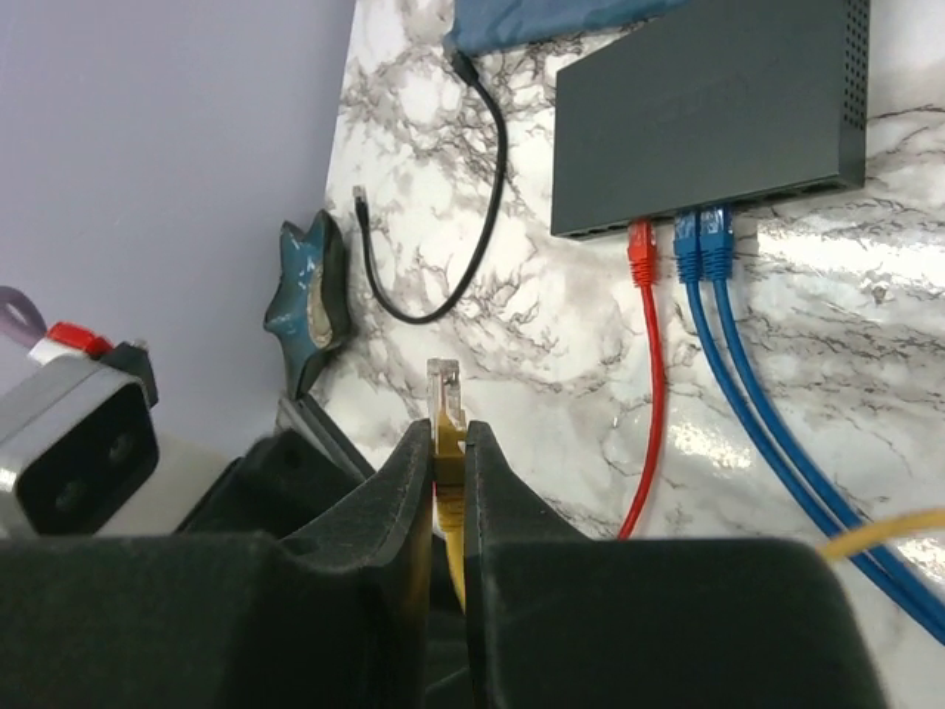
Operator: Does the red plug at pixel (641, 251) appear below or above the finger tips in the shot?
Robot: Above
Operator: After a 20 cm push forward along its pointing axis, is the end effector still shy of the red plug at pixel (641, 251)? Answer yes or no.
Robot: No
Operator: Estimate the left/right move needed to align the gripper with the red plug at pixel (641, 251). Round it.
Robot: 9 cm right
